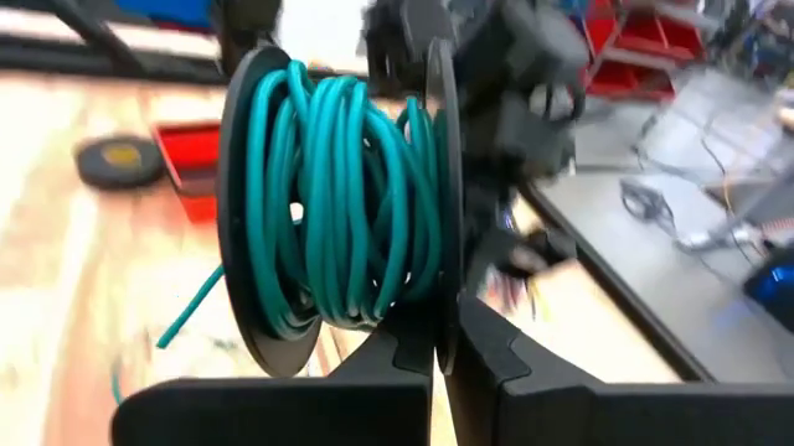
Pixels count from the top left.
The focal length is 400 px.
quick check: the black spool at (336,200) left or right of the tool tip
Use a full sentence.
To center on the black spool at (336,200), the arm must translate left.
